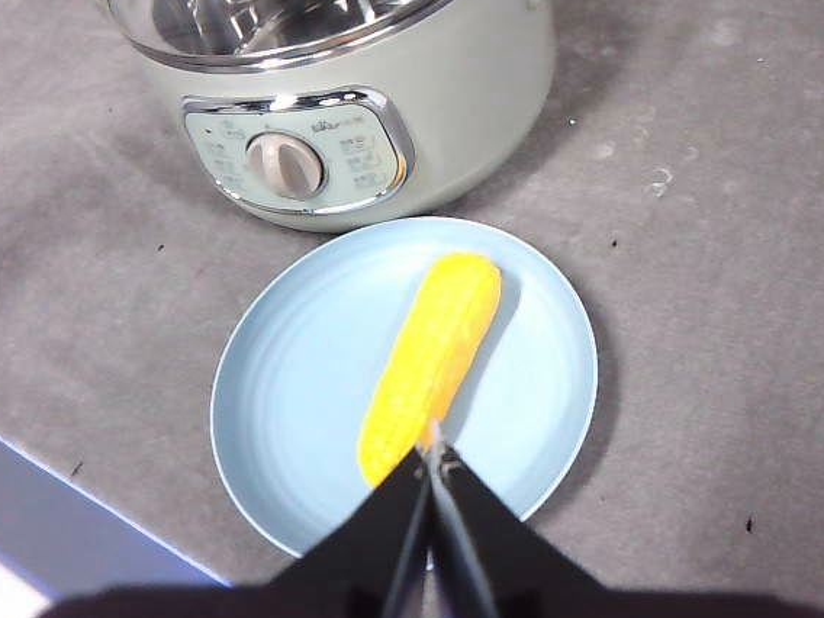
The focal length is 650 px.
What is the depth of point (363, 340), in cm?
36.8
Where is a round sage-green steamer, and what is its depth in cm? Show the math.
Pixel: (435, 106)
Edges: (167, 110), (540, 110)
Apparent span = 540 − 167 = 373 px
Physical span ≈ 21.0 cm
Depth = focal length × physical span / apparent span = 650 × 21.0 / 373 = 36.6 cm
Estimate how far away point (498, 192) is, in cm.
41.1
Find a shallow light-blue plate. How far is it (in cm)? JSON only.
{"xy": [537, 425], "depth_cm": 32.0}
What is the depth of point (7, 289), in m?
0.458
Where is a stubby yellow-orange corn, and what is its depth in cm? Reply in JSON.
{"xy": [431, 366], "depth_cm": 31.3}
